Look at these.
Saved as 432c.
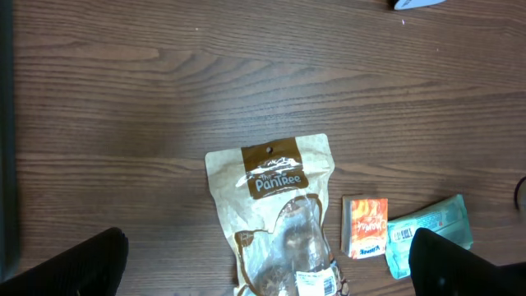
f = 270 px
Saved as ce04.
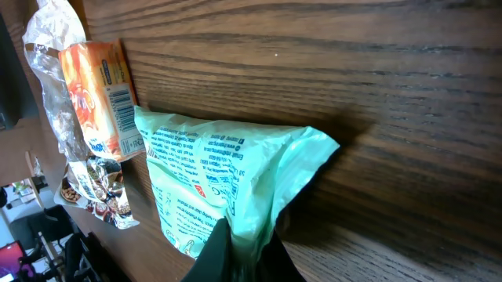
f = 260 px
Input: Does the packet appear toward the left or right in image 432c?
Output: right
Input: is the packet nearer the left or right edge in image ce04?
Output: left
